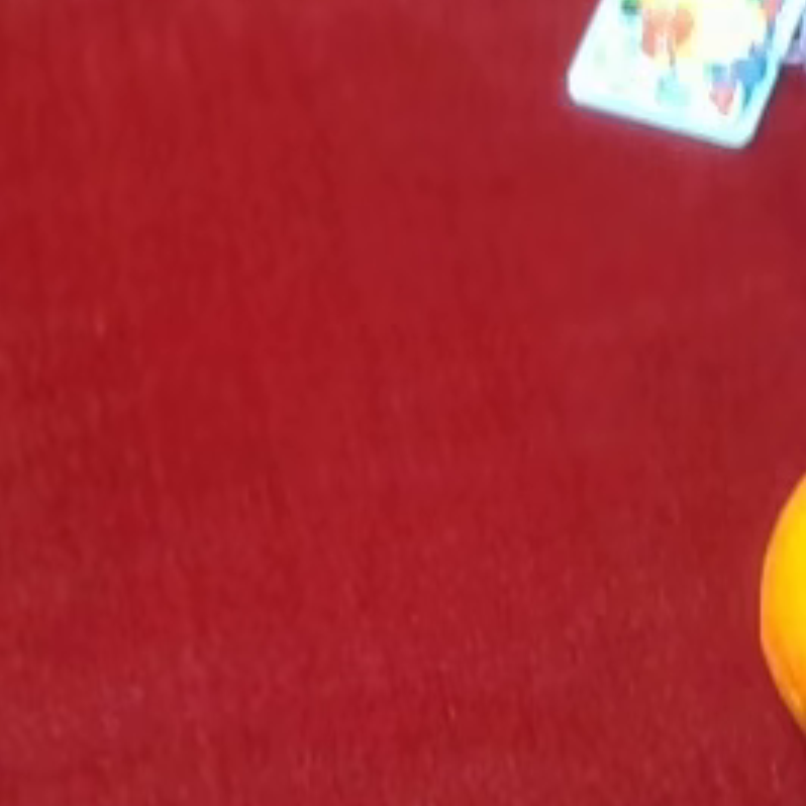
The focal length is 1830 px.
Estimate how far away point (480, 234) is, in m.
0.440
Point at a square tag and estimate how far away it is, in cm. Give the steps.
Position in the image: (692, 31)
Endpoints: (598, 0), (786, 60)
Span in the image = sqrt((786 - 598)^2 + (60 - 0)^2) = 197 px
True span: about 5.0 cm
Depth = focal length * true span / span in the image = 1830 * 5.0 / 197 = 46.4 cm
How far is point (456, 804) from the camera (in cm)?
37.3
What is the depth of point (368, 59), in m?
0.468
